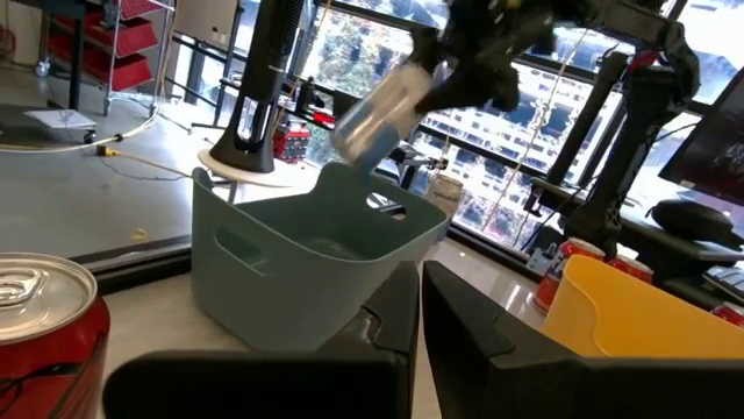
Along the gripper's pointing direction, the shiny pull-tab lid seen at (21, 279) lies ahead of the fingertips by 2.6 cm.
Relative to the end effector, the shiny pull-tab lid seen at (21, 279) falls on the left.
